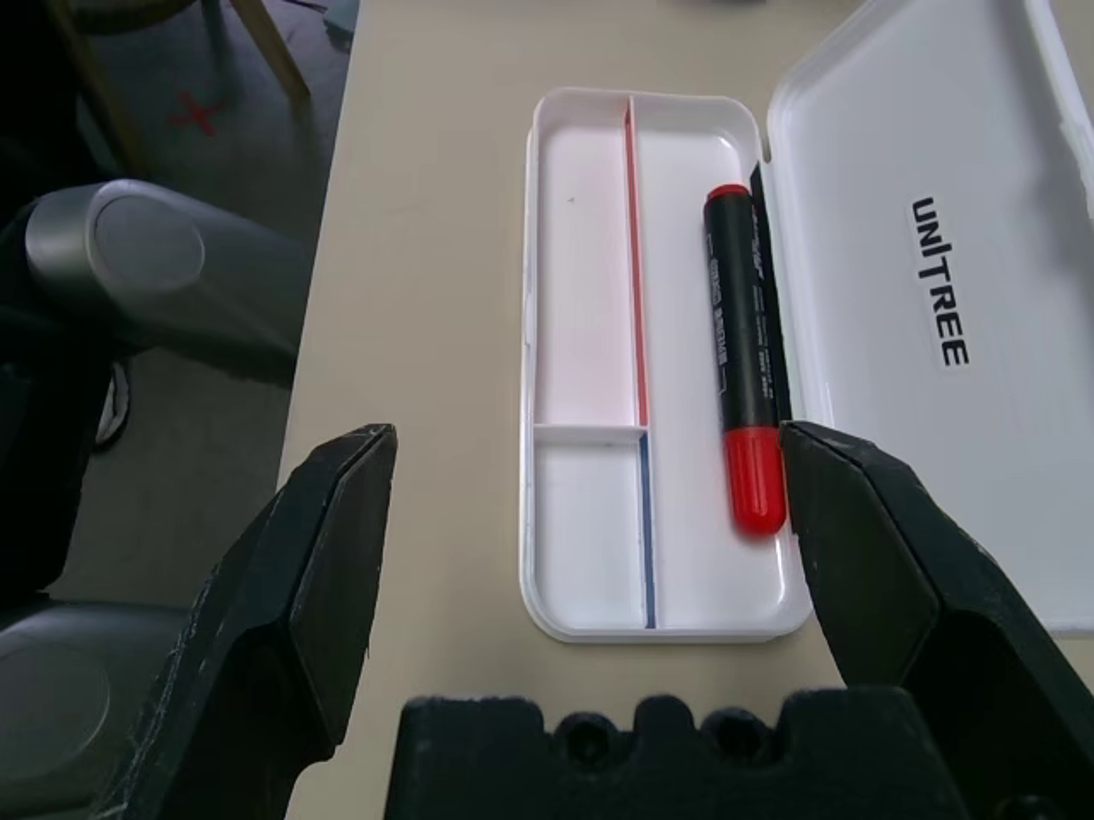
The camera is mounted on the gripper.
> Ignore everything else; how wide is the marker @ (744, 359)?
approximately 0.7 inches
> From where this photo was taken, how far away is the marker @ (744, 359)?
approximately 8.6 inches
